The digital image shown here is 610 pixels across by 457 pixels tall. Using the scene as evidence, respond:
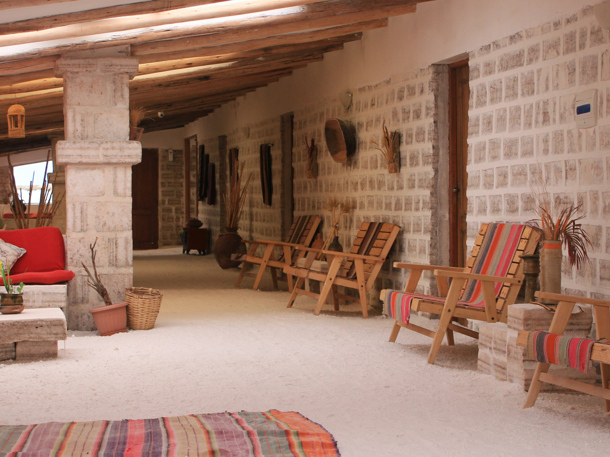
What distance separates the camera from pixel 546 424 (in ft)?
10.2

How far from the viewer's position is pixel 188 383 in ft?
12.7

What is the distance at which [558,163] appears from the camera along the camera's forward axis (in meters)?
4.35

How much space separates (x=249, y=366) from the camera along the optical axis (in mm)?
4281

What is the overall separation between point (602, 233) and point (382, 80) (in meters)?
3.32

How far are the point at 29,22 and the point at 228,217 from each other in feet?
21.4

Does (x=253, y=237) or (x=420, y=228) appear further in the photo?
(x=253, y=237)

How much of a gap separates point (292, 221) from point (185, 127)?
6.44 metres

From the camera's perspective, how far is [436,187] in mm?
5953

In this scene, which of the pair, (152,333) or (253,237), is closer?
(152,333)

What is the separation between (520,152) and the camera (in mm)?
4737

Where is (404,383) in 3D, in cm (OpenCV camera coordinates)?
(54, 85, 387)

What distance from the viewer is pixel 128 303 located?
5.57 metres

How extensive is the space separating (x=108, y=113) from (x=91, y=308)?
155 cm

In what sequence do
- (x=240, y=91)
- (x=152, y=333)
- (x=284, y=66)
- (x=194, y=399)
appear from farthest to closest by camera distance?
(x=240, y=91), (x=284, y=66), (x=152, y=333), (x=194, y=399)

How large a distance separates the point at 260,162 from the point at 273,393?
7.06 meters

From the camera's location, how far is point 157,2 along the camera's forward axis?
4.65m

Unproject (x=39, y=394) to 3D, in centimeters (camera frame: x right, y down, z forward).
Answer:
(-136, 85, 368)

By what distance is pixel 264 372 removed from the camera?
13.5 ft

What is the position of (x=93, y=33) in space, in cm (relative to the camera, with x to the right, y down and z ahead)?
(-148, -137, 497)

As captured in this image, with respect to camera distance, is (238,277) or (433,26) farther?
(238,277)

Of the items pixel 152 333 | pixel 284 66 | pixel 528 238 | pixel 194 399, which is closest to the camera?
pixel 194 399

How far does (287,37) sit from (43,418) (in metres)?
4.25
